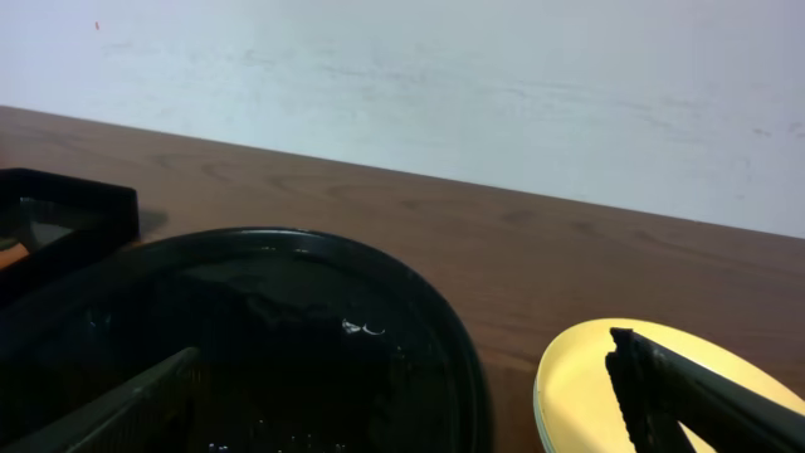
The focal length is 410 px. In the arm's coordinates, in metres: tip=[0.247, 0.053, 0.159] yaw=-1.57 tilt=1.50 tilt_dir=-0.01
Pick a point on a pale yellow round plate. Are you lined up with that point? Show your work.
Pale yellow round plate: at (576, 410)
Going straight down, the gripper lands: below the picture
Error right in the picture ≈ 0.135 m
Error up in the picture ≈ 0.120 m
Picture right, in the arm's axes = (cos(yaw), sin(yaw)) = (cos(-1.57), sin(-1.57)) = (0.001, -1.000)
Picture up, in the arm's axes = (-sin(yaw), cos(yaw)) = (1.000, 0.001)
Move = error right × picture right + error up × picture up = 0.135 × (0.001, -1.000) + 0.120 × (1.000, 0.001) = (0.120, -0.135) m
Target = tip + move = (0.247, 0.053) + (0.120, -0.135) = (0.367, -0.082) m
Length of the move = √(0.120² + (-0.135)²) = 0.181 m
Lined up (within 0.02 m)? 0.181 ≥ 0.02, so no
